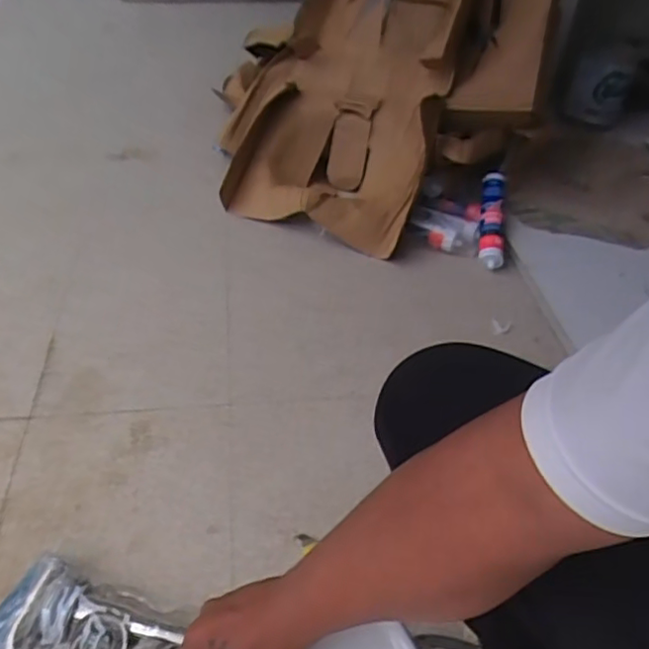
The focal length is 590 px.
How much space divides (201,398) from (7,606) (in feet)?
1.26

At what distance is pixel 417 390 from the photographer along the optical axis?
19.78 inches

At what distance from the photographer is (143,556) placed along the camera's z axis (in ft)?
2.52

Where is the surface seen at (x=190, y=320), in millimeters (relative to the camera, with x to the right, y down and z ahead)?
(-249, -8, 1095)

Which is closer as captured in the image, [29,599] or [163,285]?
[29,599]

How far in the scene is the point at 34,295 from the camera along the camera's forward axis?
1.17 metres

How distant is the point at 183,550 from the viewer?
0.78 m

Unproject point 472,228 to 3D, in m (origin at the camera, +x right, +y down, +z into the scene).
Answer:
(0.327, -0.213, 1.303)

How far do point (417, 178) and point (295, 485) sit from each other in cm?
80.5

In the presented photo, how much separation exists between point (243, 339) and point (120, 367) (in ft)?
0.72

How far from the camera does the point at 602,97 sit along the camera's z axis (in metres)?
1.76

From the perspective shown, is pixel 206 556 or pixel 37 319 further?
pixel 37 319

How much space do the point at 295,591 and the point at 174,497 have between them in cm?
45.2

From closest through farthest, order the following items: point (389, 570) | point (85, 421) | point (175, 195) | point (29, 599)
1. point (389, 570)
2. point (29, 599)
3. point (85, 421)
4. point (175, 195)

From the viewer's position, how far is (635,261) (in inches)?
51.60

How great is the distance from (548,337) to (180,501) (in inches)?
28.88

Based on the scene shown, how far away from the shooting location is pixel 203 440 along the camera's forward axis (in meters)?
0.91

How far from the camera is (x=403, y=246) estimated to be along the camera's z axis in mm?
1306

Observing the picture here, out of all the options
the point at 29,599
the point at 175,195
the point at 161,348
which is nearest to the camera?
the point at 29,599

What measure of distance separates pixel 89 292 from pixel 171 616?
0.70m

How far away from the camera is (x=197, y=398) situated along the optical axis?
96.0cm

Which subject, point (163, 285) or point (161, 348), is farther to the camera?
point (163, 285)

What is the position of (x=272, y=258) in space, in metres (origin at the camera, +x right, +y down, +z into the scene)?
(-0.115, -0.145, 1.300)
